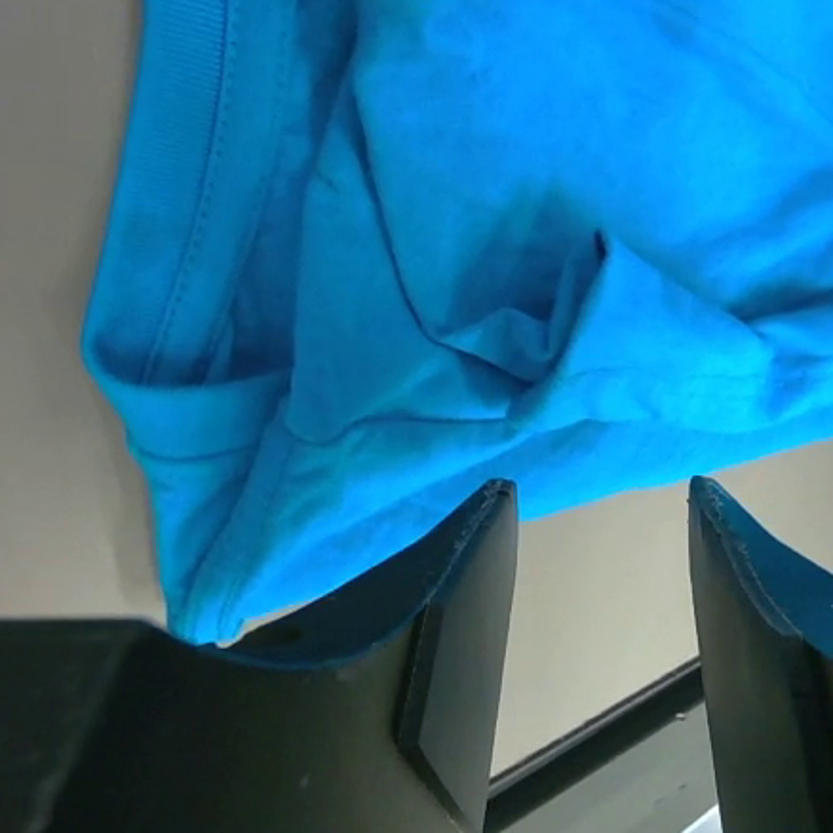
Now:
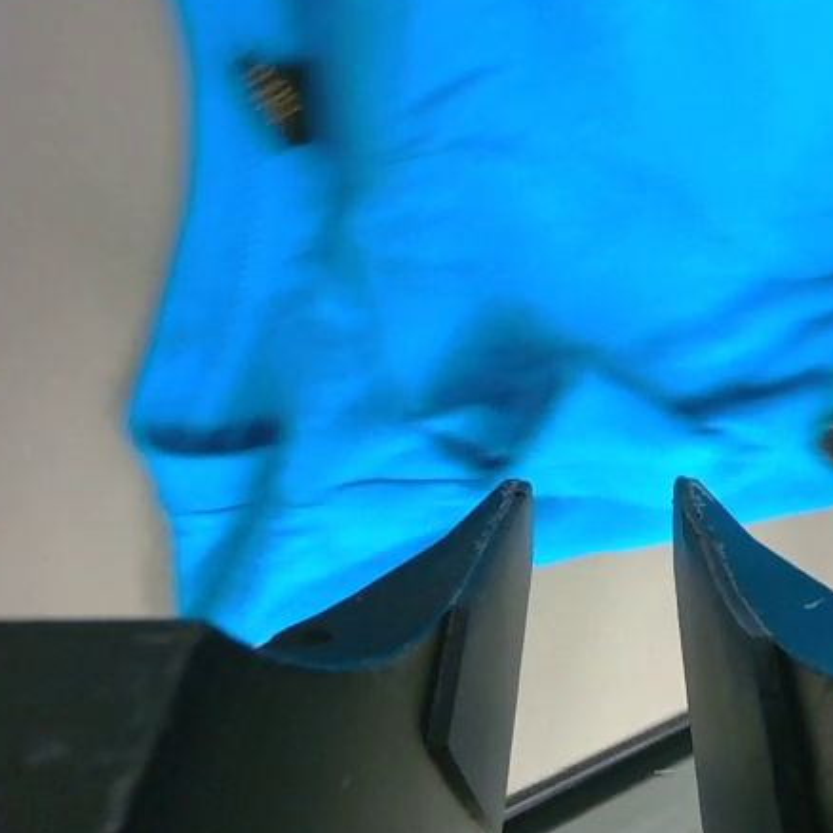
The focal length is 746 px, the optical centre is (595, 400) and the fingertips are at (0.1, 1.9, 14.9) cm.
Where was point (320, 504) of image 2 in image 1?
[333, 445]
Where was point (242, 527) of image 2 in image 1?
[235, 479]
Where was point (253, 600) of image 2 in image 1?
[256, 566]
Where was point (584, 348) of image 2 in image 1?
[624, 240]
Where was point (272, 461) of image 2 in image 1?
[267, 394]
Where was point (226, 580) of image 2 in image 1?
[220, 544]
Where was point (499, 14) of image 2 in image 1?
out of view
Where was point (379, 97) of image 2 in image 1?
out of view
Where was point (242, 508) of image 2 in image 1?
[233, 455]
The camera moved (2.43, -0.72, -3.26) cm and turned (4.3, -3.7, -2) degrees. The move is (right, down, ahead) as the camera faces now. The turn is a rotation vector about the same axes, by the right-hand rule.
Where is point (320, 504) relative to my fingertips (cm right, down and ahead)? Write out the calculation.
In image 1: (333, 445)
Lens distortion: small
Without the rotation = (333, 445) rotated by (-4.3, 3.7, 2) degrees = (382, 492)
Parallax in x = 382 - 320 = 62 px
Pixels from centre = 382 - 595 = -213 px
Depth = (focal length * move right - pixels from centre * move ahead) / parallax = (746 * 2.43 - (-213) * (-3.26)) / 62 = (1812.78 - 694.38) / 62 = 1118.4 / 62 = 18.0 cm
Right of the camera = (x - centre x) * depth / focal length = (320 - 595) * 18.0 / 746 = -6.6 cm
Down from the camera = (y - centre y) * depth / focal length = (504 - 400) * 18.0 / 746 = 2.5 cm
Offset = (right, down, depth) - fingertips = (-6.6, 2.5, 18.0) - (0.1, 1.9, 14.9) = (-6.7, 0.6, 3.1) cm
Between the fingers? no
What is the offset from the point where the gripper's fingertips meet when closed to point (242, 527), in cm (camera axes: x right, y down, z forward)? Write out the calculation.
In image 1: (235, 479)
Lens distortion: small
Without the rotation = (235, 479) rotated by (-4.3, 3.7, 2) degrees = (286, 521)
Parallax in x = 286 - 242 = 44 px
Pixels from centre = 286 - 595 = -309 px
Depth = (focal length * move right - pixels from centre * move ahead) / parallax = (746 * 2.43 - (-309) * (-3.26)) / 44 = (1812.78 - 1007.34) / 44 = 805.44 / 44 = 18.3 cm
Right of the camera = (x - centre x) * depth / focal length = (242 - 595) * 18.3 / 746 = -8.7 cm
Down from the camera = (y - centre y) * depth / focal length = (527 - 400) * 18.3 / 746 = 3.1 cm
Offset = (right, down, depth) - fingertips = (-8.7, 3.1, 18.3) - (0.1, 1.9, 14.9) = (-8.8, 1.2, 3.4) cm
Between the fingers? no
